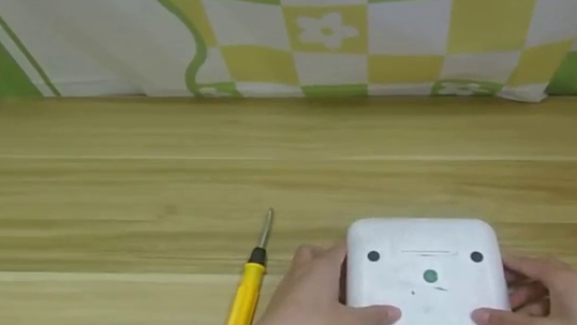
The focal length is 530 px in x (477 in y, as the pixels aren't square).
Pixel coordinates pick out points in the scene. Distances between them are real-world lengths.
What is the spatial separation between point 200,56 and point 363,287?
0.292m

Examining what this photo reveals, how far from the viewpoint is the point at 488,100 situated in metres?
0.587

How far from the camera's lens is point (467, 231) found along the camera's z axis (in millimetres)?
440

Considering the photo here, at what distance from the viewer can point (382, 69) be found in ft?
1.683

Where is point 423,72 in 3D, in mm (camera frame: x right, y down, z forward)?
(136, -101, 512)

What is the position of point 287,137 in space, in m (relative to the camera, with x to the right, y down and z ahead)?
(0.001, -0.030, 0.570)

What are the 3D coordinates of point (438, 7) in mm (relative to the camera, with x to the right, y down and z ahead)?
(130, -149, 435)

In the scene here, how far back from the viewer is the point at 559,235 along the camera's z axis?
46.0 cm

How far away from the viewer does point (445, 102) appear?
0.589m

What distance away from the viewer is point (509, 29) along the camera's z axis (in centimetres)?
45.1

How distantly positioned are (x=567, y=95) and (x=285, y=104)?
331mm

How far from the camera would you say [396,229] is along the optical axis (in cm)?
45.0

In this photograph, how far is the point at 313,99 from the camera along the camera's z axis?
2.011ft

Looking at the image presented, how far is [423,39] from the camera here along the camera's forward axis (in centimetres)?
46.7

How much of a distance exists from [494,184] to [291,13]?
0.875 feet
